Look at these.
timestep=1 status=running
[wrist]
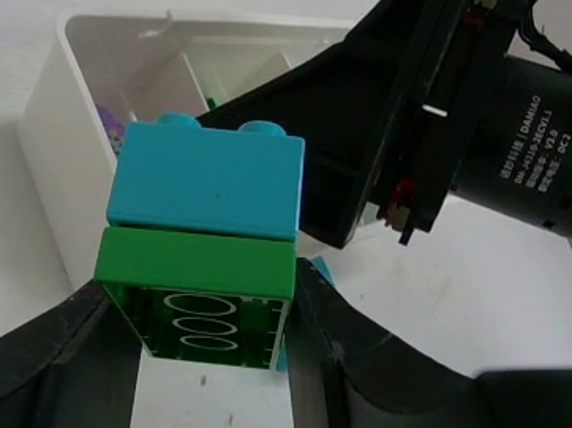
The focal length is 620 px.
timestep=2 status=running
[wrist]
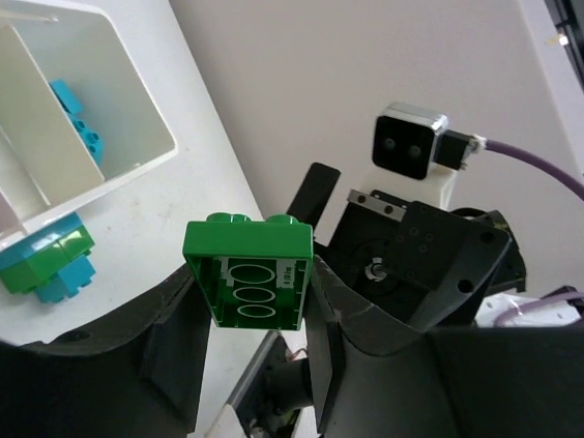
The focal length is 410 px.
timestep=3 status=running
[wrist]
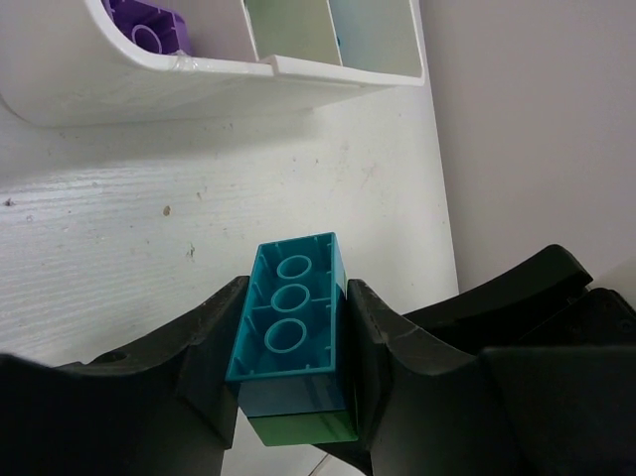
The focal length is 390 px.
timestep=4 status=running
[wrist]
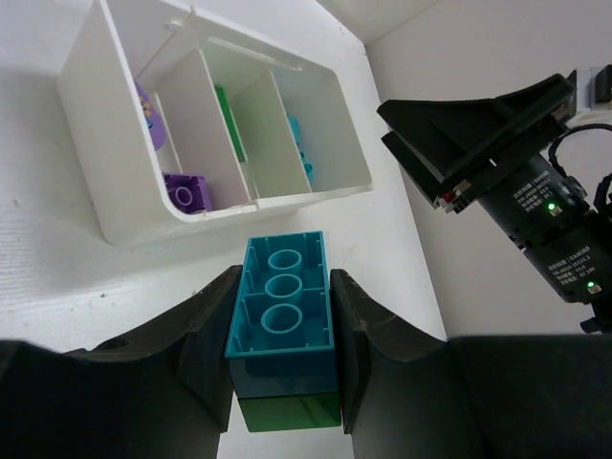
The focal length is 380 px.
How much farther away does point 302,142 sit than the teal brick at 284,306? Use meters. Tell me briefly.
My estimate is 0.313 m.
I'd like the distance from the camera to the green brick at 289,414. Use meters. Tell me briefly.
The camera is 0.114 m from the green brick at 289,414.
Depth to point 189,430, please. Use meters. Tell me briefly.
Somewhere near 0.072 m.
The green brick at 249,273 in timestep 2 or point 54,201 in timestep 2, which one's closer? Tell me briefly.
The green brick at 249,273 in timestep 2, I think.
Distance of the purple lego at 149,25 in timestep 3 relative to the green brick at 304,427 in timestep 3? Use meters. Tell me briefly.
approx 0.165 m
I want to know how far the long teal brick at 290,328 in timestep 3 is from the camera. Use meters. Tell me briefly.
Approximately 0.117 m.
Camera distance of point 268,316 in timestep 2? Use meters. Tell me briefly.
About 0.143 m.
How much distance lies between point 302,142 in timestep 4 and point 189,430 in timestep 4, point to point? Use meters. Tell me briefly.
Around 0.388 m, point to point.
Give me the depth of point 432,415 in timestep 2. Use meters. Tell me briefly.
Estimated at 0.040 m.
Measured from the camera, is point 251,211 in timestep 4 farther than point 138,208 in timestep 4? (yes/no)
Yes.
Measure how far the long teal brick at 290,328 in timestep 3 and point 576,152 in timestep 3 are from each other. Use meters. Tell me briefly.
approx 0.659 m
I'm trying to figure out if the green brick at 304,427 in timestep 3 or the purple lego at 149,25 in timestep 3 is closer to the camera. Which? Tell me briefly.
The green brick is closer.
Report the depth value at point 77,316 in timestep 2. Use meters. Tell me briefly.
Estimated at 0.326 m.
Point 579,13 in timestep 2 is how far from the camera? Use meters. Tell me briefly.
It's 3.409 m away.
